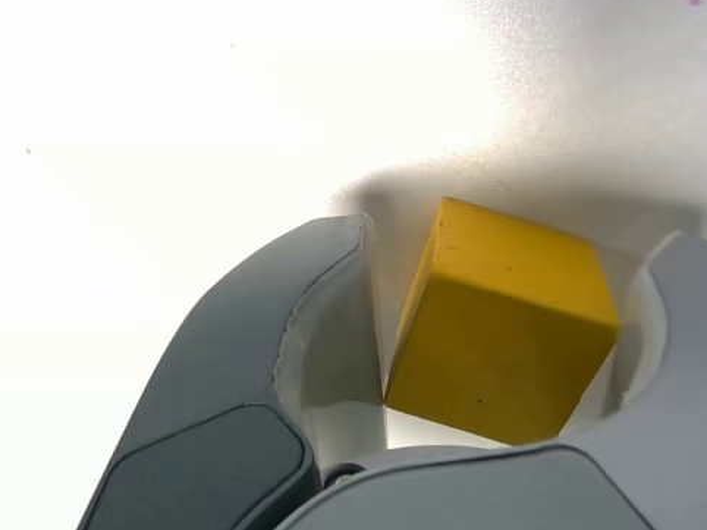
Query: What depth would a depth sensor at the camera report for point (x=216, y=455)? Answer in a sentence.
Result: The scene depth at point (x=216, y=455) is 7.0 cm.
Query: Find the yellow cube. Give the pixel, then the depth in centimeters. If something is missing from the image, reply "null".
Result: (x=508, y=319), 11.2 cm
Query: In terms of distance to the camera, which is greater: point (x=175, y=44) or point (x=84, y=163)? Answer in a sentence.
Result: Looking at point (x=175, y=44) and point (x=84, y=163), the one further back is point (x=84, y=163).
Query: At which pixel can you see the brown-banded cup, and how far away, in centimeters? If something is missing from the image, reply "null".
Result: null
